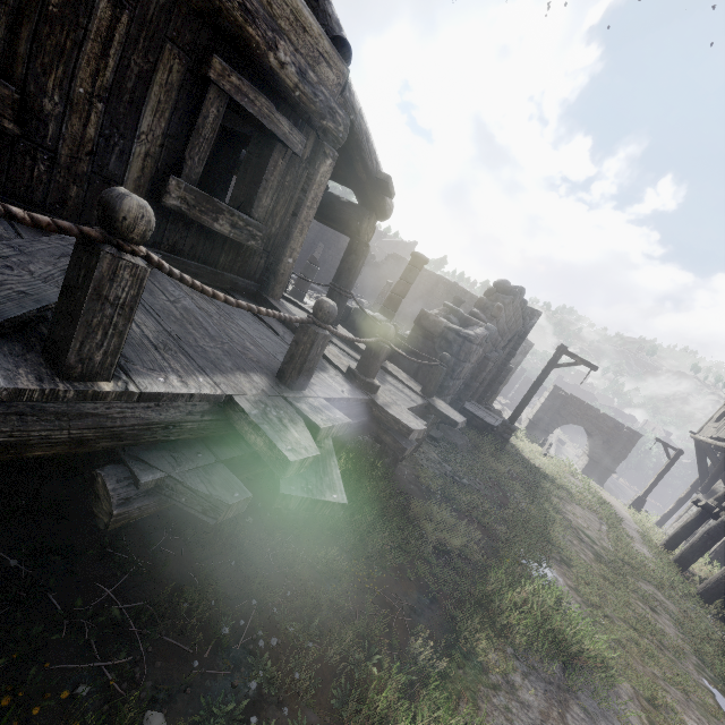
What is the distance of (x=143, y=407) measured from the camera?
1771 mm

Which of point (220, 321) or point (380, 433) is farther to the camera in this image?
point (380, 433)

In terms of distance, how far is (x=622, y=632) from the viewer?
6.11 metres

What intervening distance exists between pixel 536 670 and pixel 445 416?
10.6 ft

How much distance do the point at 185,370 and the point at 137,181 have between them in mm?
2311

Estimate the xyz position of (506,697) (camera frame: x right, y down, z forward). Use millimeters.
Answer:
(1468, 3402, 3684)

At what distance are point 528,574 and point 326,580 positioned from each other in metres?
4.01

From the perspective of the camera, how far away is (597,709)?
4133 mm

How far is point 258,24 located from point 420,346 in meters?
5.86

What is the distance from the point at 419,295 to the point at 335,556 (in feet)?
119

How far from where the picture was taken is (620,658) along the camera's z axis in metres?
5.24

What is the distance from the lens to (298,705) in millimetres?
2793

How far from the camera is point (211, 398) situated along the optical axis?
82.0 inches

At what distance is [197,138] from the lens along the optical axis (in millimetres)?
3473

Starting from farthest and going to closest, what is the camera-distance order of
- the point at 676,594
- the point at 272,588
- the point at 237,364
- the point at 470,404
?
1. the point at 470,404
2. the point at 676,594
3. the point at 272,588
4. the point at 237,364

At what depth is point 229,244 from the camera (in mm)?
4414

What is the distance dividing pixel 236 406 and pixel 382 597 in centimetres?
335

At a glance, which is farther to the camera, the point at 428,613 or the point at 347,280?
the point at 347,280

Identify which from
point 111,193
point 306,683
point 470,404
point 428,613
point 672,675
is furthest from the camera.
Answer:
point 470,404

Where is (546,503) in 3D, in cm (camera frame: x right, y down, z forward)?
(549, 421, 1082)

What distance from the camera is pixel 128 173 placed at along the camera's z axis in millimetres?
3234

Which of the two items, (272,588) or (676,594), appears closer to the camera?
(272,588)

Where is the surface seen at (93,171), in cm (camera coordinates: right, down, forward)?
(-225, -160, 303)
